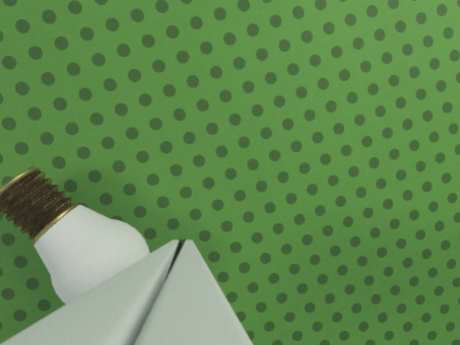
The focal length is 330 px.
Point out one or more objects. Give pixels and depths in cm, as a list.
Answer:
- bulb (68,234): 14.6 cm

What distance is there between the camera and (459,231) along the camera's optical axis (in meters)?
0.204

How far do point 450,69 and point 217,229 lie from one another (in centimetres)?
16.6

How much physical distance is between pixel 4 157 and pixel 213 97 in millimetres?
112

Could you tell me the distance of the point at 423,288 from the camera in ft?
0.674

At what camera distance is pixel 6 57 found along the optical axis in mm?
170

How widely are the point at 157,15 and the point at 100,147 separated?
0.244 ft

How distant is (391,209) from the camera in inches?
7.79

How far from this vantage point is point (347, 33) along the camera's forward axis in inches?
7.28

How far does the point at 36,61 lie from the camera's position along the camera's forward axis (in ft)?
0.562

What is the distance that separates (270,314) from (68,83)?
0.170 meters

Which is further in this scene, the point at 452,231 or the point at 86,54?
the point at 452,231

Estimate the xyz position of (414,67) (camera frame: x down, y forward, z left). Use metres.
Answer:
(-0.061, 0.190, -0.107)

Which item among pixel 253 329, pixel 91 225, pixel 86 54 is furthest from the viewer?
pixel 253 329

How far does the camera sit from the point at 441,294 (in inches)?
8.15

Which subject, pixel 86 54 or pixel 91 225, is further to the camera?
pixel 86 54

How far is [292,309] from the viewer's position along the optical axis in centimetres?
19.8

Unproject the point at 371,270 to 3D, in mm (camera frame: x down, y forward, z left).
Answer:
(60, 201, -87)
